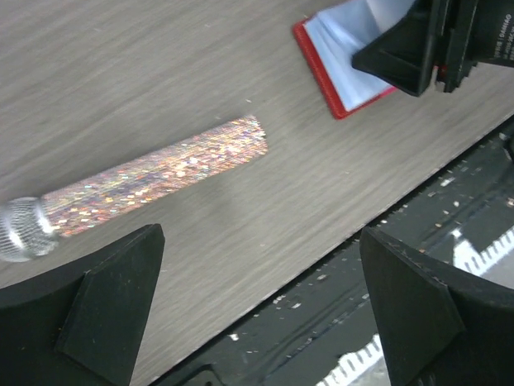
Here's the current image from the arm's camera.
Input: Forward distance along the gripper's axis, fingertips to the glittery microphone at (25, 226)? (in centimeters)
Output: The remaining forward travel before the fingers are even with the glittery microphone at (25, 226) is 6.4 centimeters.
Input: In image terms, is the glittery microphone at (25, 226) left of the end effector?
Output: Yes.
